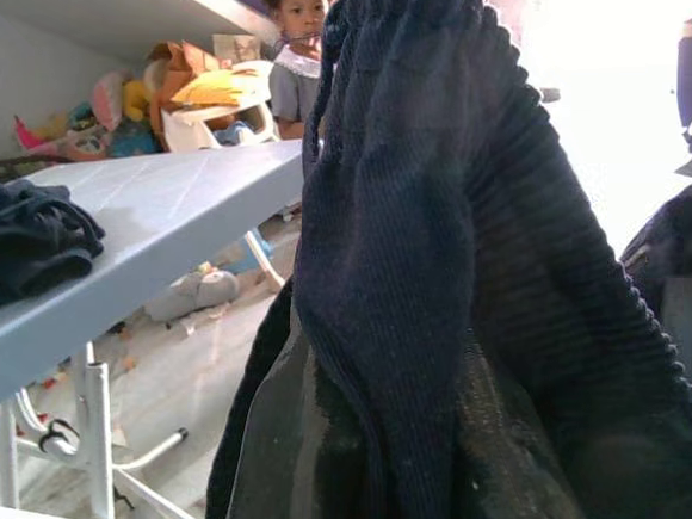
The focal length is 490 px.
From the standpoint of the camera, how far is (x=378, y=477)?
0.056m

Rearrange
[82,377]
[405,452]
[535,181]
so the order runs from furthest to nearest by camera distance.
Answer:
[82,377], [535,181], [405,452]

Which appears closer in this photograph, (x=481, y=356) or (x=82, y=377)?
(x=481, y=356)

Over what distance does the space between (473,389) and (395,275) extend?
0.058 feet

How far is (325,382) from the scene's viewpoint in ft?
0.199

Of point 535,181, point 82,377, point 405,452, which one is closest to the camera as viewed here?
point 405,452

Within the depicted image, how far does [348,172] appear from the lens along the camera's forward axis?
0.235 feet

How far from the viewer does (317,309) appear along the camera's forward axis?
6.3 cm

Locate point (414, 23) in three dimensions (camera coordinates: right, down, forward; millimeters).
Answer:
(10, -35, 72)

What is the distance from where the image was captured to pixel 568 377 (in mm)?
94

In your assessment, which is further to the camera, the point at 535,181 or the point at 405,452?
the point at 535,181

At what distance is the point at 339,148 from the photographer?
7.4 cm

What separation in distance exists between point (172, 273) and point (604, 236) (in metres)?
0.431

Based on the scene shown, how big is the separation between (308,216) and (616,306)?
5.9cm

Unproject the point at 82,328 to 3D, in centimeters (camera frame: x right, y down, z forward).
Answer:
(-21.3, 5.6, 38.9)

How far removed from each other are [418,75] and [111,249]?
40.0 cm

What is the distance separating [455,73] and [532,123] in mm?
18

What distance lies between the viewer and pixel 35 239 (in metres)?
0.354

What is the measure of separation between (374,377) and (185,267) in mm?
447

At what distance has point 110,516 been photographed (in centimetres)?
66.6

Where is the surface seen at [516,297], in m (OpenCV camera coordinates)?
(0.033, 0.007, 0.093)

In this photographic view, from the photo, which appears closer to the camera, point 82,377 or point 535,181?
point 535,181

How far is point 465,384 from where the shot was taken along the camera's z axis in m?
0.062
